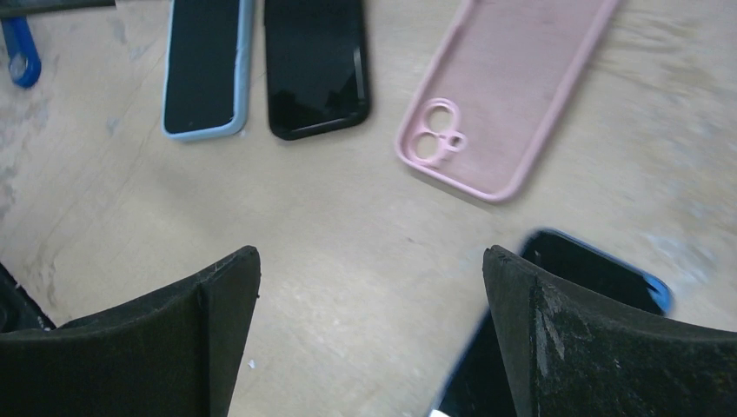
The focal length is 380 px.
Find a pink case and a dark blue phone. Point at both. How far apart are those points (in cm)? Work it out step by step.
Pink case: pixel (504, 87), depth ≈ 21.4 cm
Dark blue phone: pixel (582, 269), depth ≈ 18.6 cm
Difference across the image ≈ 10.4 cm
Depth difference = 21.4 - 18.6 = 2.8 cm
Total distance = √(difference across the image² + depth difference²) = √(10.4² + 2.8²) = 10.8 cm
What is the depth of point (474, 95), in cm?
21.9
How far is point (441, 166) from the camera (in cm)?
22.2
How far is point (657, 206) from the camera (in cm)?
18.4
